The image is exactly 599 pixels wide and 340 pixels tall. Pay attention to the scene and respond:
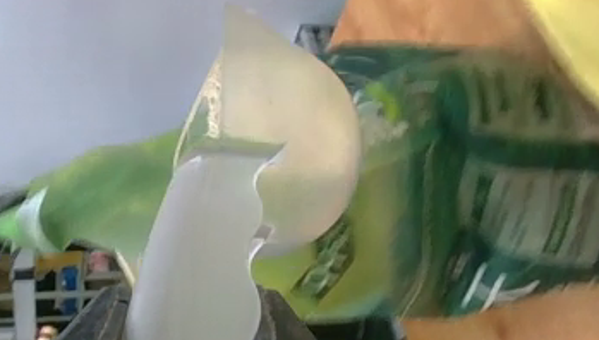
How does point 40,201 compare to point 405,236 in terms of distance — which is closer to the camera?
point 405,236

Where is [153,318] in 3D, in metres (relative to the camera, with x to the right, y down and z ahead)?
(-0.024, 0.025, 0.120)

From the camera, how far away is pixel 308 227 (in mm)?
181

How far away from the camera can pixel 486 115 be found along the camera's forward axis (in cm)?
33.2

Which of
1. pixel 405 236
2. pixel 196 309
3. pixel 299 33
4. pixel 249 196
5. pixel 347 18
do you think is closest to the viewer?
pixel 196 309

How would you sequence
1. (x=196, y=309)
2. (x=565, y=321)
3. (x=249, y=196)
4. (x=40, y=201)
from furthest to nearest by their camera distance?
(x=565, y=321), (x=40, y=201), (x=249, y=196), (x=196, y=309)

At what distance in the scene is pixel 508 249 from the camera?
357 mm

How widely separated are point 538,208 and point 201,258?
0.798 feet

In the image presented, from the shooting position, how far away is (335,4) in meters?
0.786

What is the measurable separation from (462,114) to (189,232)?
0.209m

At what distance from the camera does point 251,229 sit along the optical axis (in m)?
0.148

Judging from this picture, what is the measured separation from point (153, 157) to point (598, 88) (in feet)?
0.660

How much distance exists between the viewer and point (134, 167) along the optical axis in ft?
1.200

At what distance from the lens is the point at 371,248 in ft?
1.047

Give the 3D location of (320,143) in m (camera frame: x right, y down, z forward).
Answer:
(0.004, -0.006, 0.184)

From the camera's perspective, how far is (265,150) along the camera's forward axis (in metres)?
0.175

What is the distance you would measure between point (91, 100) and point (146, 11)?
13.9 centimetres

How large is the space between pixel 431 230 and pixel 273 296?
219mm

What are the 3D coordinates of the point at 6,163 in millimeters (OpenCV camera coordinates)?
(-362, -8, 866)

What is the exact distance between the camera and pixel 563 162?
34.2 cm

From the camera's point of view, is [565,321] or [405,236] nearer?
[405,236]

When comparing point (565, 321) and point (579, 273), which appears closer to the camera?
point (579, 273)

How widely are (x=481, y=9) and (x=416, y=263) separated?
0.749ft
